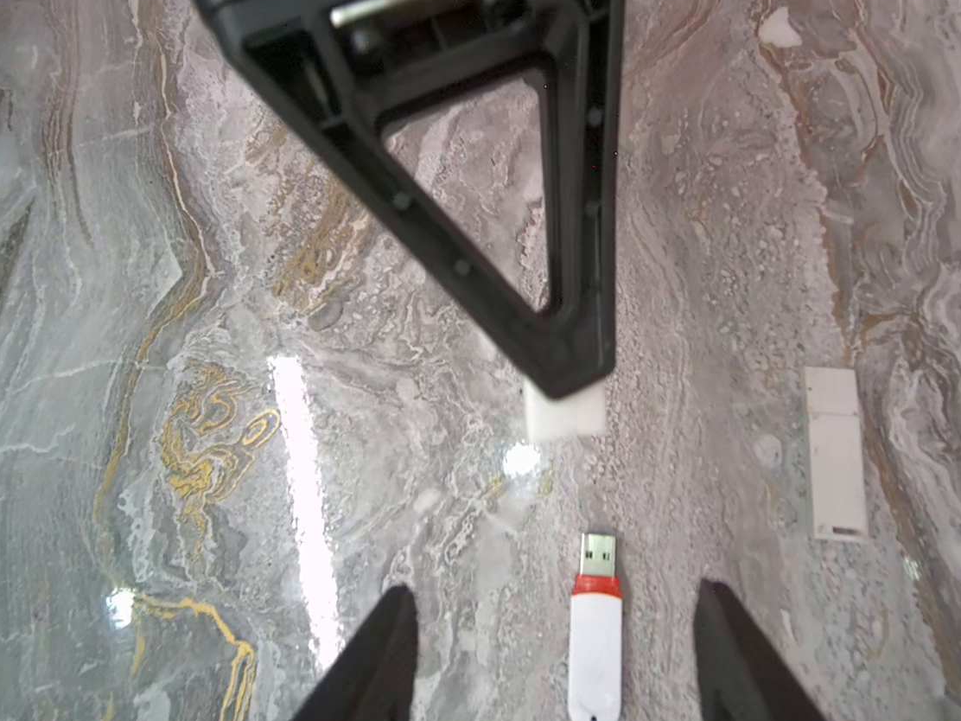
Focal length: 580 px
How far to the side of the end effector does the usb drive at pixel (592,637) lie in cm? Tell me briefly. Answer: Around 1.3cm to the right.
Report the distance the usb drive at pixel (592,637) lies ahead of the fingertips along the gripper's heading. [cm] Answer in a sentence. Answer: It's 6.2cm.
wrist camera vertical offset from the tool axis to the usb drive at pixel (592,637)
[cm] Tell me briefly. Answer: About 9.5cm down.
